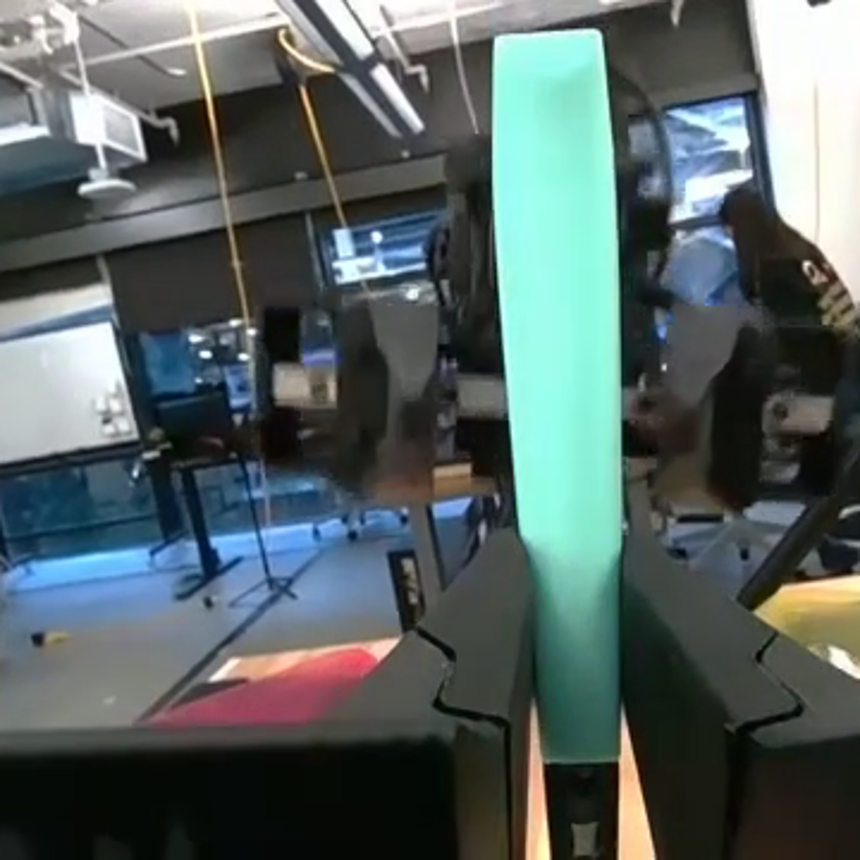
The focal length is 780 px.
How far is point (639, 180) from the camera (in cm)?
25.0
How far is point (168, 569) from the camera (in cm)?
487.8
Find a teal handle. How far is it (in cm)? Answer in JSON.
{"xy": [555, 166], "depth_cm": 8.6}
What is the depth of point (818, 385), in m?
0.243
